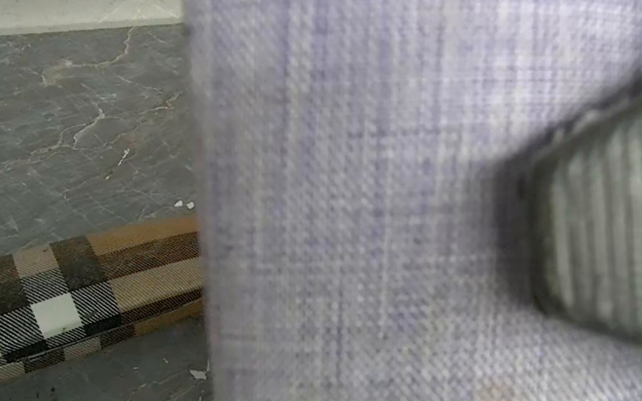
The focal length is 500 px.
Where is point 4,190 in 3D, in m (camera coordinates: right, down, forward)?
(-0.192, 0.000, 0.392)

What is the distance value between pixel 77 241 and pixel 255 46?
296mm

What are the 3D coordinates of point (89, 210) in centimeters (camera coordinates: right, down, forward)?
(-14.5, 1.1, 38.7)

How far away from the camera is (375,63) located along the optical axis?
0.179 feet

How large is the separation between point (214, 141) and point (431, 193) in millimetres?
26

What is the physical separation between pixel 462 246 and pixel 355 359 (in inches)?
0.68

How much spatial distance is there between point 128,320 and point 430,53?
0.287 meters

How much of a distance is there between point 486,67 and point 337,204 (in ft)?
0.069

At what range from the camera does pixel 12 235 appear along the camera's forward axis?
1.206ft

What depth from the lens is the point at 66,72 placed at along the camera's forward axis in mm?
482

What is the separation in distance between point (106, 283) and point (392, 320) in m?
0.278

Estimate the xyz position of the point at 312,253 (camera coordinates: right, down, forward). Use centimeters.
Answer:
(0.0, 0.6, 5.8)

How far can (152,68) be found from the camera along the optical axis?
1.656ft

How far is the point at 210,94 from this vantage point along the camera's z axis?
64mm

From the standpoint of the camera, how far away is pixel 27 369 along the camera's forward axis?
0.295 metres

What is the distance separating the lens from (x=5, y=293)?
0.963 feet

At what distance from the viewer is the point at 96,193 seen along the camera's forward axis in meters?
0.399

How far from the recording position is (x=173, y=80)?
1.637ft
